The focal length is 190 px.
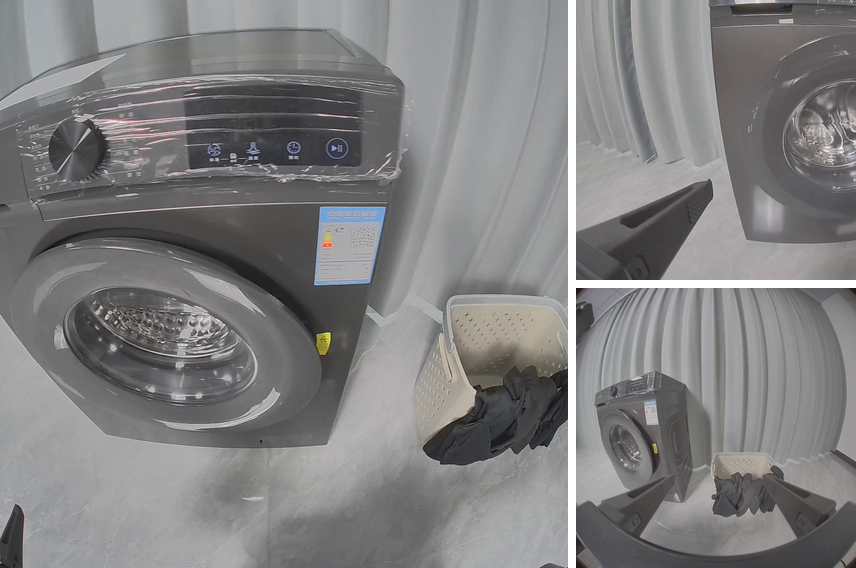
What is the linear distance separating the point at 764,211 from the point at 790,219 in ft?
0.275

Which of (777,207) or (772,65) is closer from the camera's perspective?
(772,65)

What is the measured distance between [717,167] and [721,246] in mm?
487

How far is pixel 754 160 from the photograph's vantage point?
1.407 feet

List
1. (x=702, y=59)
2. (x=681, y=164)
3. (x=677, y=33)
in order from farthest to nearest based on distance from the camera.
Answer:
(x=681, y=164), (x=702, y=59), (x=677, y=33)

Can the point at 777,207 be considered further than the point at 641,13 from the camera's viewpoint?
No

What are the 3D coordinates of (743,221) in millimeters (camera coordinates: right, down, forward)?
(75, 274, 626)

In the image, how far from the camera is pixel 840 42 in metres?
0.232

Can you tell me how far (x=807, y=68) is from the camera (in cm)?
28.2

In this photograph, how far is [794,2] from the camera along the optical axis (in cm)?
24.7

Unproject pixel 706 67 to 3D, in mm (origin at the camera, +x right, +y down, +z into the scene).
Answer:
(-61, -339, 876)

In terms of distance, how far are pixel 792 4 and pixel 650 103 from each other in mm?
928

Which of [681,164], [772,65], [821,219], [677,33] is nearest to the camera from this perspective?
[772,65]

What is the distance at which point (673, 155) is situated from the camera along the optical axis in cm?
122.7

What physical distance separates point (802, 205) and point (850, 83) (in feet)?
1.096

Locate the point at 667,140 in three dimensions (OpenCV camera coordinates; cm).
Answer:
(-28.3, 0.9, 117.4)

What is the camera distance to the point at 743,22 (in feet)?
1.028

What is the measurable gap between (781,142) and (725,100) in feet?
0.505

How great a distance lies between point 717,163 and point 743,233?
49.5 cm

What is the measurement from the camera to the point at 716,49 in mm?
366

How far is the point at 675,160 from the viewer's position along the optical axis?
1.247m

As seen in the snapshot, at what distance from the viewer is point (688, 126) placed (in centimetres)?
103.7

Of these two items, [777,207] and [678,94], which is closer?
[777,207]
